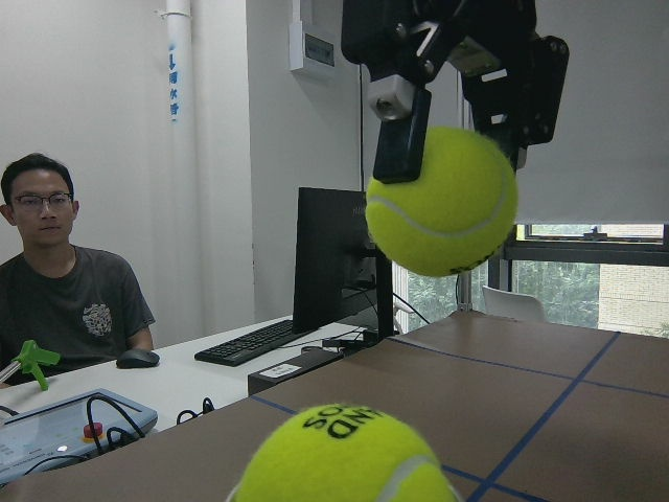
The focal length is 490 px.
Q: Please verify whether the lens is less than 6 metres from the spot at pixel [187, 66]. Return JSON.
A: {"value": true}
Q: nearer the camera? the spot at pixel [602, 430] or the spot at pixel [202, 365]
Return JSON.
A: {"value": "spot at pixel [602, 430]"}
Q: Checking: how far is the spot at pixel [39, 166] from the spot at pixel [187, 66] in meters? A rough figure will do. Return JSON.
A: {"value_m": 1.4}
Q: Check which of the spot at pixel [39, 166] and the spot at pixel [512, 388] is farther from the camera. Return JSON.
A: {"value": "spot at pixel [39, 166]"}
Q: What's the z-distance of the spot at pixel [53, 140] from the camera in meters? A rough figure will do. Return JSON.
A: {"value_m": 2.2}
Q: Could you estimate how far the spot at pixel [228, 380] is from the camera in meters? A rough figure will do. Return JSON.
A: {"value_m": 1.1}
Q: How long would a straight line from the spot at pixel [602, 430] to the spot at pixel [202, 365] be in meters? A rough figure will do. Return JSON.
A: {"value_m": 0.9}
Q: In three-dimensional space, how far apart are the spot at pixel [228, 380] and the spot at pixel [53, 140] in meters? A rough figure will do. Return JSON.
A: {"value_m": 1.7}
